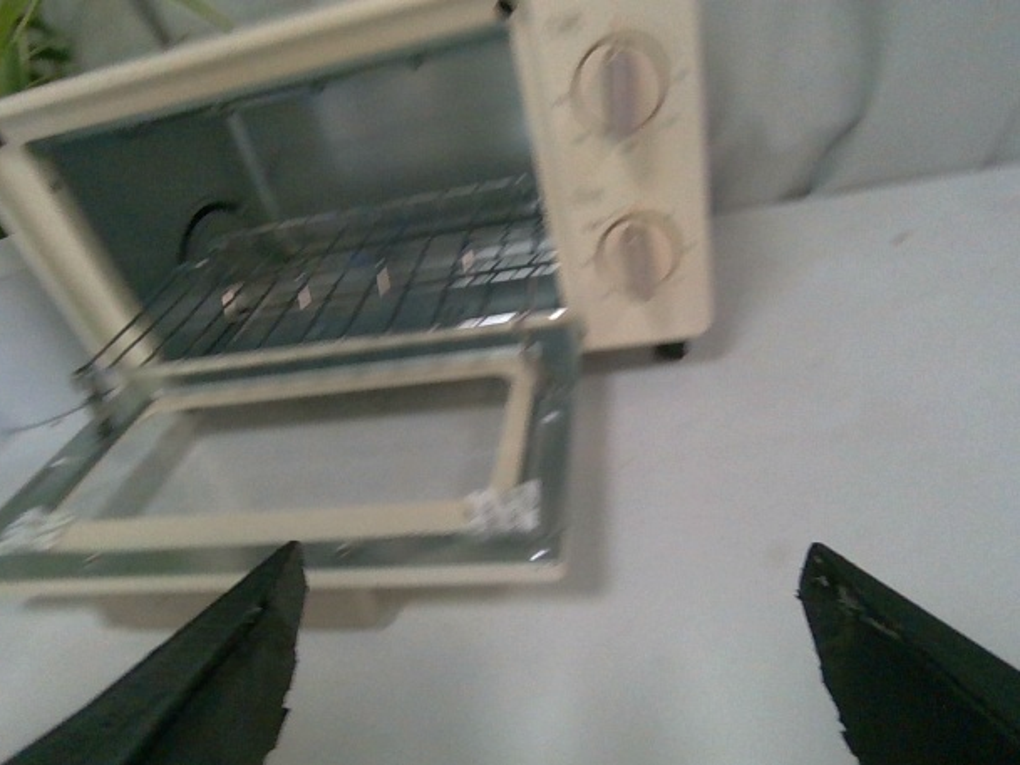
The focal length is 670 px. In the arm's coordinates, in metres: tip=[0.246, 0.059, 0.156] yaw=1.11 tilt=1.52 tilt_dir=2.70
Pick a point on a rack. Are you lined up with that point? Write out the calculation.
Rack: pixel (459, 258)
Spot straight below the gripper: below the picture
Error right in the picture ≈ -0.050 m
Error up in the picture ≈ 0.350 m
Picture right, in the arm's axes = (cos(yaw), sin(yaw)) = (cos(1.11), sin(1.11)) = (0.445, 0.896)
Picture up, in the arm's axes = (-sin(yaw), cos(yaw)) = (-0.896, 0.445)
Move = error right · picture right + error up · picture up = -0.050 · (0.445, 0.896) + 0.350 · (-0.896, 0.445) = (-0.336, 0.111) m
New position = tip + move = (0.246, 0.059) + (-0.336, 0.111) = (-0.090, 0.170) m
Length of the move = √((-0.336)² + 0.111²) = 0.354 m
Lined up (within 0.02 m)? 0.354 ≥ 0.02, so no
